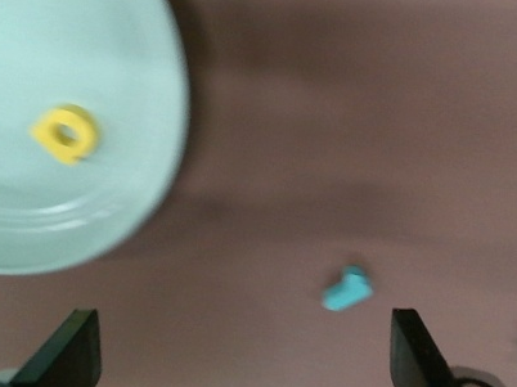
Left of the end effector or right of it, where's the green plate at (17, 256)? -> My answer: left.
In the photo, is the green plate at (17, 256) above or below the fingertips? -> In the photo, the green plate at (17, 256) is above the fingertips.
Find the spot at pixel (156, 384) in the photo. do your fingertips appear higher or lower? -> The fingertips are higher in the photo.
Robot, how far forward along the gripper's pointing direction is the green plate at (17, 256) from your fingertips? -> That'd be 7.5 centimeters.
